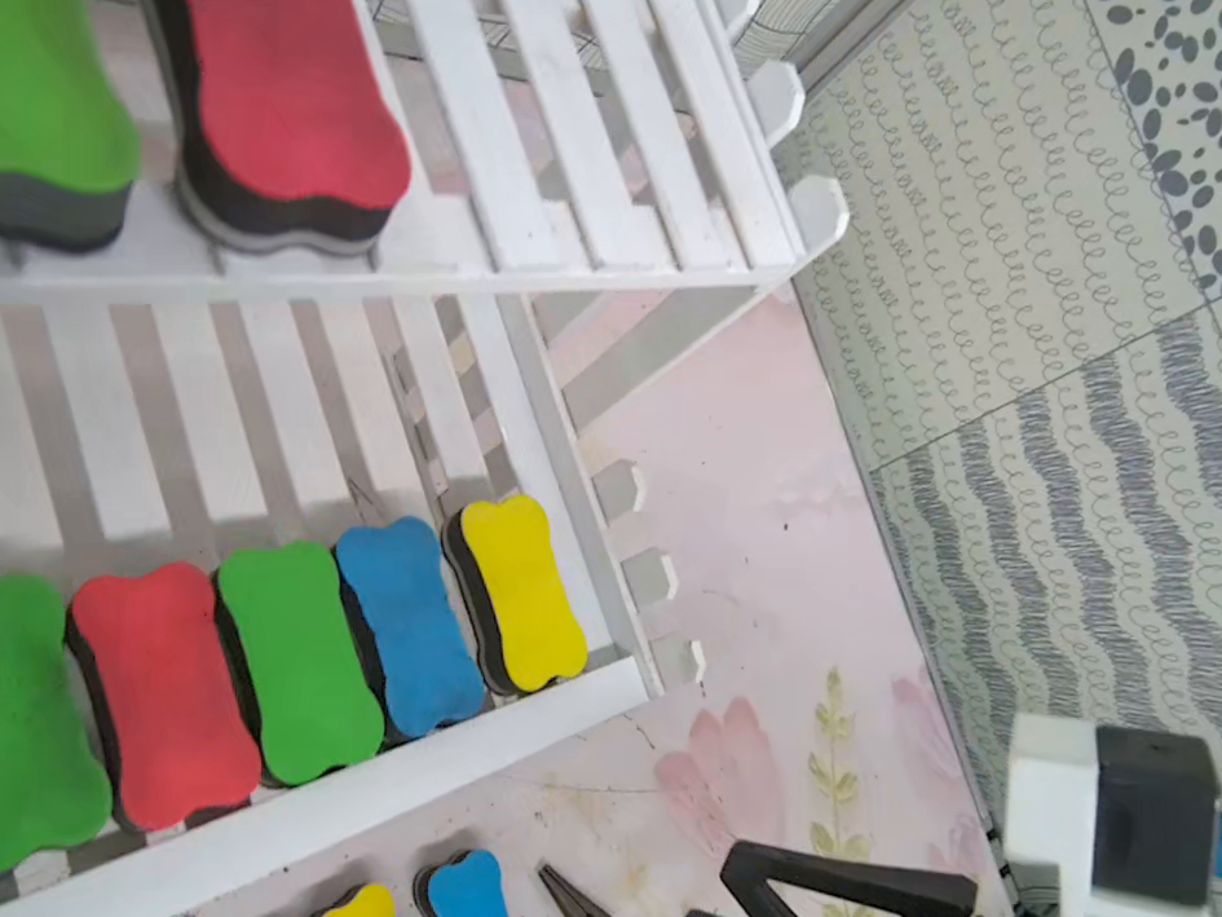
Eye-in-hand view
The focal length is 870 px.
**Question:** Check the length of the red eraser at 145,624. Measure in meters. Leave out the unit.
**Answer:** 0.068

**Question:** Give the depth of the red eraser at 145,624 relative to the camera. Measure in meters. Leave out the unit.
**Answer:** 0.254

